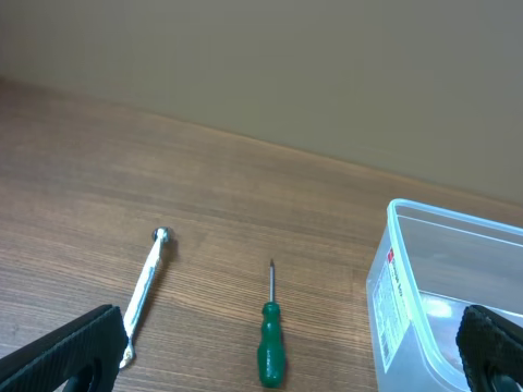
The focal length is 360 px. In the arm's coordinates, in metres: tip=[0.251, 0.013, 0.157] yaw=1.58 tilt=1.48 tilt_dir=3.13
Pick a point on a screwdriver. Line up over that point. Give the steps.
Screwdriver: pixel (270, 348)
Where the gripper would land: below the image
Error right in the image ~ 0.020 m
Error up in the image ~ 0.102 m
Image right, in the arm's axes = (cos(yaw), sin(yaw)) = (cos(1.58), sin(1.58)) = (-0.009, 1.000)
Image up, in the arm's axes = (-sin(yaw), cos(yaw)) = (-1.000, -0.009)
Move = error right * image right + error up * image up = 0.020 * (-0.009, 1.000) + 0.102 * (-1.000, -0.009) = (-0.102, 0.019) m
New position = tip + move = (0.251, 0.013) + (-0.102, 0.019) = (0.149, 0.032) m
Length of the move = sqrt((-0.102)**2 + 0.019**2) = 0.104 m
Lined up before the move (within 0.02 m)? 0.104 >= 0.02, so no
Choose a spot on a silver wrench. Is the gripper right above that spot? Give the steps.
Silver wrench: pixel (161, 233)
Where the gripper would land: below the image
Error right in the image ~ -0.092 m
Error up in the image ~ 0.204 m
Image right, in the arm's axes = (cos(yaw), sin(yaw)) = (cos(1.58), sin(1.58)) = (-0.009, 1.000)
Image up, in the arm's axes = (-sin(yaw), cos(yaw)) = (-1.000, -0.009)
Move = error right * image right + error up * image up = -0.092 * (-0.009, 1.000) + 0.204 * (-1.000, -0.009) = (-0.203, -0.094) m
New position = tip + move = (0.251, 0.013) + (-0.203, -0.094) = (0.048, -0.081) m
Length of the move = sqrt((-0.203)**2 + (-0.094)**2) = 0.224 m
Lined up (within 0.02 m)? 0.224 >= 0.02, so no
